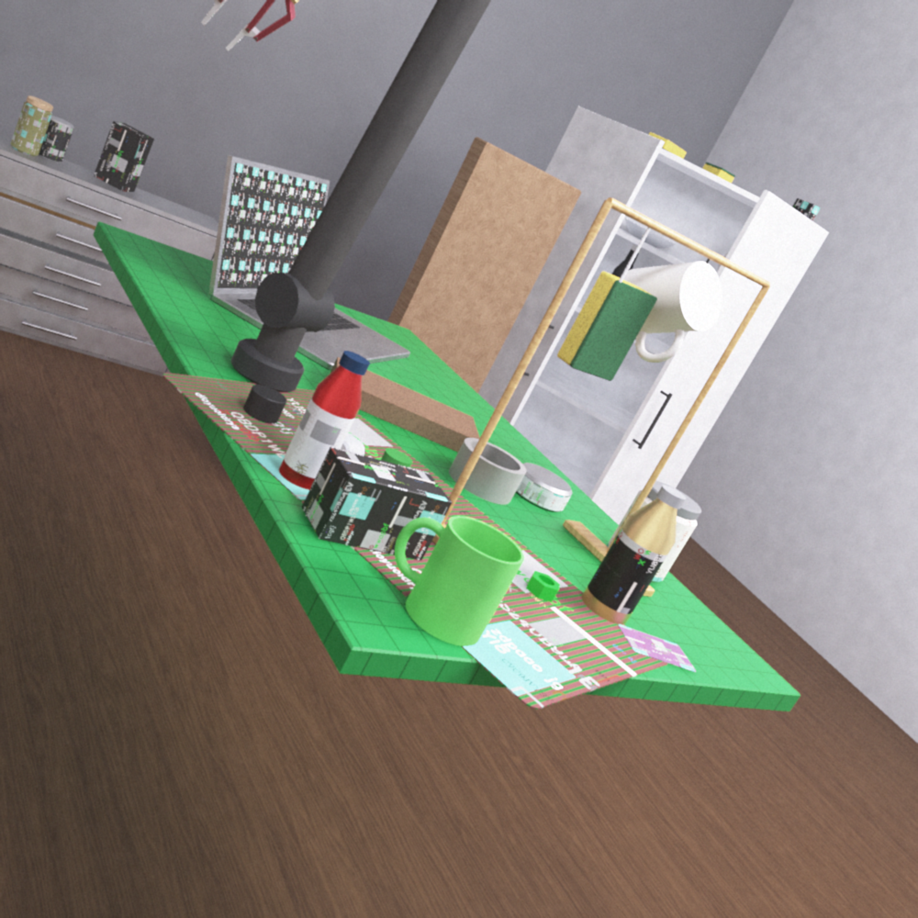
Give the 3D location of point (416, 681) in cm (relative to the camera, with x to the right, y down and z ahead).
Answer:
(-9.3, 48.5, 216.6)

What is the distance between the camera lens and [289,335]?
1292 millimetres

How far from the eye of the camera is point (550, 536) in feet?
4.273

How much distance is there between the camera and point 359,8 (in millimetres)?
3810

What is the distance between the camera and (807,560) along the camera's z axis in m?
3.820

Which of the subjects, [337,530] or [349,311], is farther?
[349,311]

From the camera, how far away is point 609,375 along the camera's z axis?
3.712 feet

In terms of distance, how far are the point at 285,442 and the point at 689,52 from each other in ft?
13.074

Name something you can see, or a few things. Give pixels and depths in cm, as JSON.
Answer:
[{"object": "can", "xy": [543, 488], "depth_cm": 137.6}, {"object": "sponge", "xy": [606, 327], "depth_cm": 109.0}]

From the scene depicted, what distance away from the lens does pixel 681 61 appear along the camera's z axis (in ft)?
14.715

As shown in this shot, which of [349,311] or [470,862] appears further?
[349,311]

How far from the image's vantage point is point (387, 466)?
1018 mm

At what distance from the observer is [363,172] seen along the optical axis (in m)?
1.214

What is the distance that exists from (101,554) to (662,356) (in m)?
1.352

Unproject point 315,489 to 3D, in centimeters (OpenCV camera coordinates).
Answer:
(-14.4, 3.1, 99.8)

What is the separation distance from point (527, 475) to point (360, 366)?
0.426 meters

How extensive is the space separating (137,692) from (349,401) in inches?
36.35

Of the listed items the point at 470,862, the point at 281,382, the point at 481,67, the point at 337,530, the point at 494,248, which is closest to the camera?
the point at 337,530
